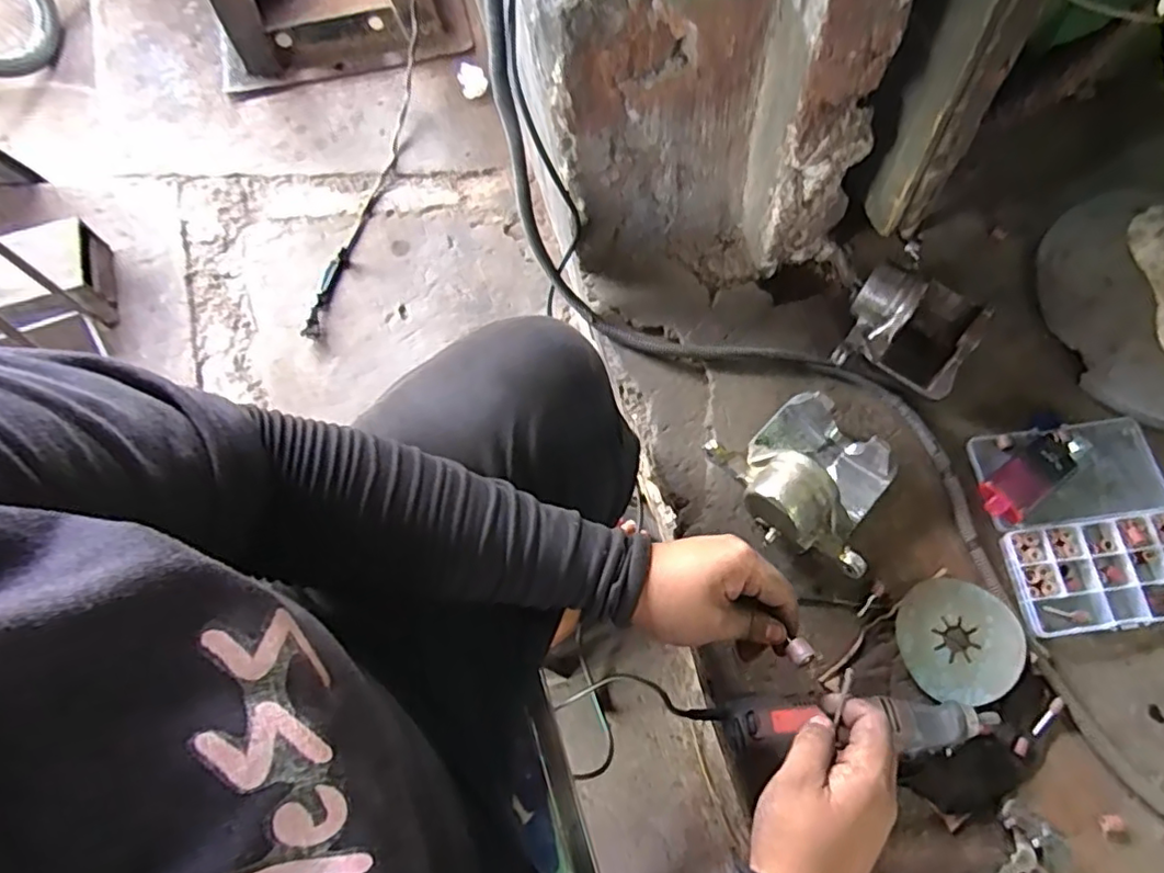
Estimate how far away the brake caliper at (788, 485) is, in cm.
60.7
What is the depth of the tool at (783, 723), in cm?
53.7
